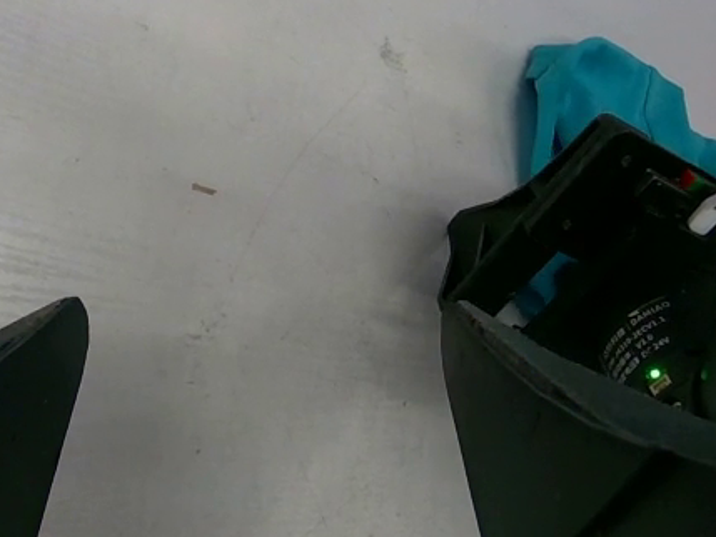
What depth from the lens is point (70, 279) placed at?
227 millimetres

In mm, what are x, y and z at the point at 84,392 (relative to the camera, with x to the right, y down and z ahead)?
(-98, 45, 227)

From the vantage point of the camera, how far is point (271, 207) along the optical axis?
11.06 inches

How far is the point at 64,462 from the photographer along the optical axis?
221 mm

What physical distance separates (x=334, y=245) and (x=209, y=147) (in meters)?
0.073

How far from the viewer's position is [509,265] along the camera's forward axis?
263mm

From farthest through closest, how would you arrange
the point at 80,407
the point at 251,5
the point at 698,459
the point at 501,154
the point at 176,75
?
the point at 501,154 → the point at 251,5 → the point at 176,75 → the point at 80,407 → the point at 698,459

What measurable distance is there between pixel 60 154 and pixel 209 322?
0.282 ft

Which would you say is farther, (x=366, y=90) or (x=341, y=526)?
(x=366, y=90)

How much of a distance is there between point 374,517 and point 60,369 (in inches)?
8.13

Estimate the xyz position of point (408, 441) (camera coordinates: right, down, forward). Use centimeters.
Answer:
(2.3, 8.1, 31.7)

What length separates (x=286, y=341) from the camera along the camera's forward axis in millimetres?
280

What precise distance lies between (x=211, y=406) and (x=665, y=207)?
17.8 centimetres

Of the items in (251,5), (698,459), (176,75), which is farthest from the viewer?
(251,5)

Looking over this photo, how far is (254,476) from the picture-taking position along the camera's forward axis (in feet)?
0.873

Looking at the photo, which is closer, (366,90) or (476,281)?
(476,281)

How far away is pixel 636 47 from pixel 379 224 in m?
0.277

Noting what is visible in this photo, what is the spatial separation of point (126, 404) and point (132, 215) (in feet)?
0.231

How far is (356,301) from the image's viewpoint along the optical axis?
30.5cm

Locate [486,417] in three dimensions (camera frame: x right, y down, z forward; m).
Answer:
(0.022, 0.026, 0.120)

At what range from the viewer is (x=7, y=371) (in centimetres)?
10.3

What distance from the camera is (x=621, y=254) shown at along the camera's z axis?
0.776 ft

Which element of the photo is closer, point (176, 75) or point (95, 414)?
point (95, 414)
